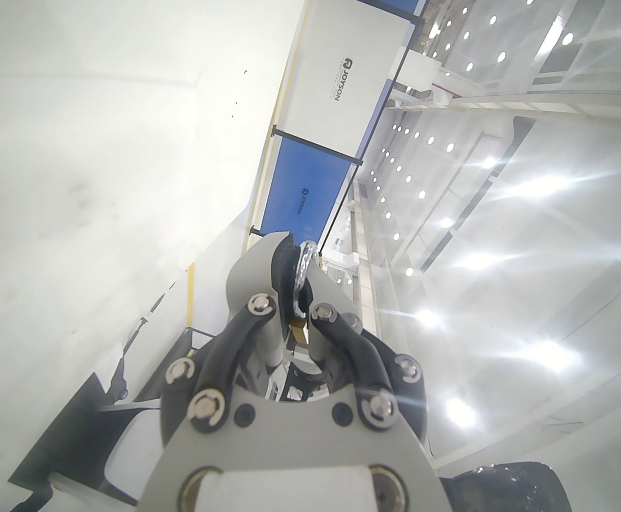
Give me the range from the camera to point (512,56).
A: 1.0 meters B: 4.3 meters C: 2.1 meters
B: 4.3 meters
Tell me: point (502,173) or point (467,141), which is nearer the camera?
A: point (467,141) B: point (502,173)
B: point (502,173)
In terms of distance from the camera, does point (457,98) exceed point (508,24)?
A: No B: Yes
B: Yes
